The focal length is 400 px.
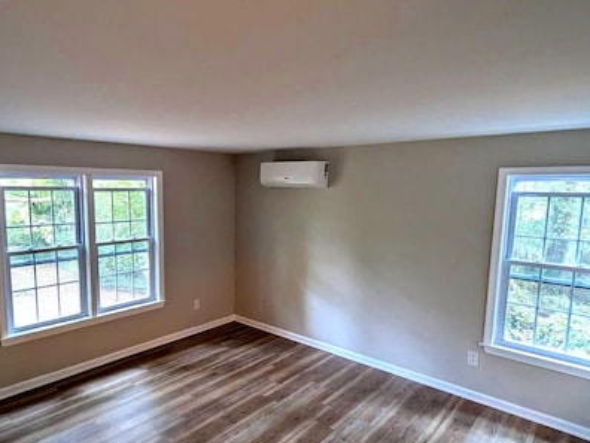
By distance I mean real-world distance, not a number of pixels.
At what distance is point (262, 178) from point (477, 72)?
10.4 ft

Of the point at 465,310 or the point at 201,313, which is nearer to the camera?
the point at 465,310

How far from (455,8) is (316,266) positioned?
3603 millimetres

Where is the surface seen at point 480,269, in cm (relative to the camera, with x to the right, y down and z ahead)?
(150, 40, 355)

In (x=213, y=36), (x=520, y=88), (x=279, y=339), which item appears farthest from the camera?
(x=279, y=339)

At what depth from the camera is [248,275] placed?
201 inches

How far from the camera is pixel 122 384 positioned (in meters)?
3.38

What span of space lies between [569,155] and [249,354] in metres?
3.28

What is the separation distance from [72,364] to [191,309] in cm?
149

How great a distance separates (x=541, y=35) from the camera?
4.14 ft

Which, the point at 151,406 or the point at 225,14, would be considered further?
the point at 151,406

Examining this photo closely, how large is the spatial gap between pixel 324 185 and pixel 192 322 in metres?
2.27

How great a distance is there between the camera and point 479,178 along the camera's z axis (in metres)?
3.51

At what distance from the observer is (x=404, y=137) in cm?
357

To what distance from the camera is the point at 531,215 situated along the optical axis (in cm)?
339

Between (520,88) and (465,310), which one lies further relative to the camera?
(465,310)

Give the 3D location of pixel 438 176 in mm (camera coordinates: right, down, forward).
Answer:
(1208, -382, 3681)

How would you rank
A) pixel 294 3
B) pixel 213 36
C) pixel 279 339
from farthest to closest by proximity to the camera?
pixel 279 339, pixel 213 36, pixel 294 3

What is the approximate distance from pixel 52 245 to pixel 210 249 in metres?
1.91

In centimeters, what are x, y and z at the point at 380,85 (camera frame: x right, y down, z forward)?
(34, -57, 176)

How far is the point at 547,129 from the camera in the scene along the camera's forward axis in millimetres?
3140

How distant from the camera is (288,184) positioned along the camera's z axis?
14.5ft

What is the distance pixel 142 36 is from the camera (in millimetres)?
1105
